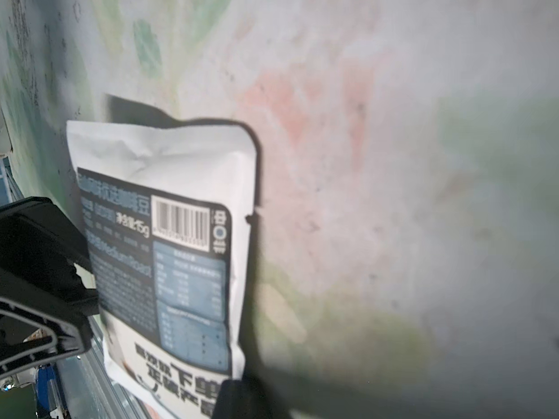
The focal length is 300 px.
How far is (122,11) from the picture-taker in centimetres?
10.2

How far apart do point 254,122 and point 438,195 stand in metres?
0.04

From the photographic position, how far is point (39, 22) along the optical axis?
17.2cm

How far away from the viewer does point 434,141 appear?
0.05 metres

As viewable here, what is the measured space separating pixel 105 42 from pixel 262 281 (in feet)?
0.37

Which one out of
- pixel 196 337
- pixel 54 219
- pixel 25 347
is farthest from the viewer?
pixel 54 219

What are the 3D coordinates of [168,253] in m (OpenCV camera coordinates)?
(-0.035, 0.013, 0.091)

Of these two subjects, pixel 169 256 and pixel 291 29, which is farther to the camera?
pixel 169 256

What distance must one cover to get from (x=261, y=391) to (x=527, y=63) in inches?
3.40

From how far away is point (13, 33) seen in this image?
233 mm

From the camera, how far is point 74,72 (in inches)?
5.82

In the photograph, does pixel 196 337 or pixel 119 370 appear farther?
pixel 119 370

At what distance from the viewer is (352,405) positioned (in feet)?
0.23

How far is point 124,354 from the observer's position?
0.13 m

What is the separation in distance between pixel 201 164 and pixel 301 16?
0.128ft

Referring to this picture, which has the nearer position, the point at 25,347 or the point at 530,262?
the point at 530,262

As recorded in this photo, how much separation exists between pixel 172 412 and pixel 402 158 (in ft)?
0.40

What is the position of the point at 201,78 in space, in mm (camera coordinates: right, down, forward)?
(-21, -33, 81)

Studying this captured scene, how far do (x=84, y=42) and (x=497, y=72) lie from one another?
0.517 feet

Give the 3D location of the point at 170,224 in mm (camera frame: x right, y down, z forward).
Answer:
(-33, 4, 88)

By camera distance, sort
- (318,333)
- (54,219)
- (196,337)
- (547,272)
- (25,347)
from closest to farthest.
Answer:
(547,272), (318,333), (196,337), (25,347), (54,219)

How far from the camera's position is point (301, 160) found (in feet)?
0.21

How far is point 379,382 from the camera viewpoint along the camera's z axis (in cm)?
6.4
